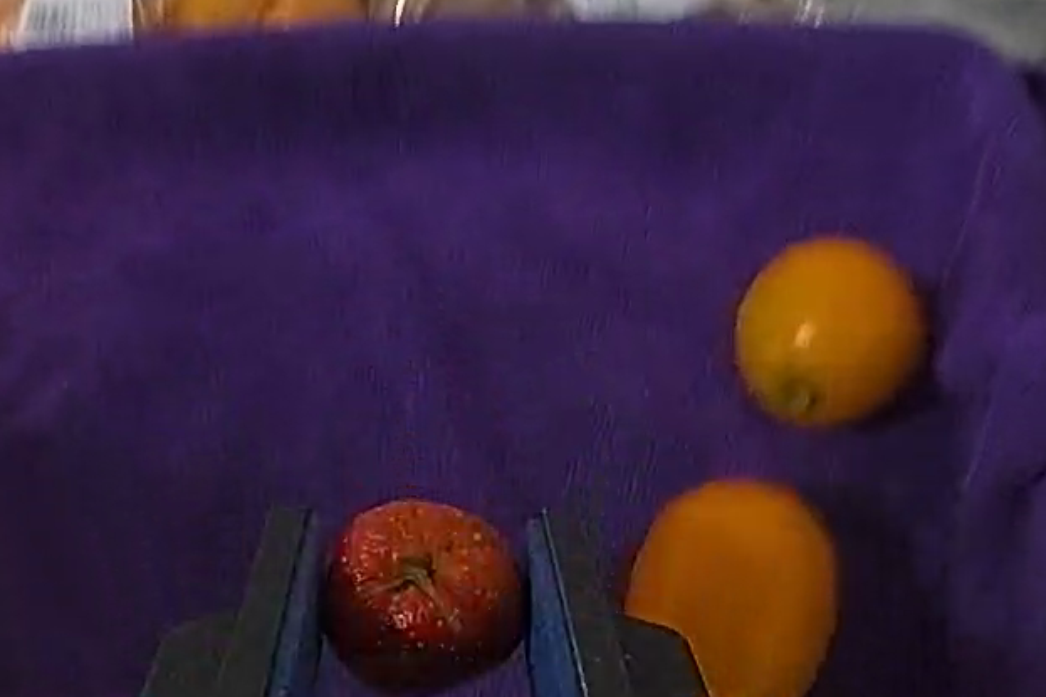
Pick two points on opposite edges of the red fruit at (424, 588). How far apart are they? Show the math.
True size ≈ 2.1 cm
Endpoints: (424, 501), (424, 691)
Apparent size = 691 − 501 = 190 px
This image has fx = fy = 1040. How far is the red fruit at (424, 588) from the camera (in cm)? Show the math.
Distance from the camera = focal length × true size ÷ apparent size = 1040 × 2.1 ÷ 190 = 11.5 cm
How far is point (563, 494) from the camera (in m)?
0.180
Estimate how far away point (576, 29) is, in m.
0.232
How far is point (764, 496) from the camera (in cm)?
14.1
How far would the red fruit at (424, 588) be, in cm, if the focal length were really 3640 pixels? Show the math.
Distance from the camera = focal length × true size ÷ apparent size = 3640 × 2.1 ÷ 190 = 40.2 cm
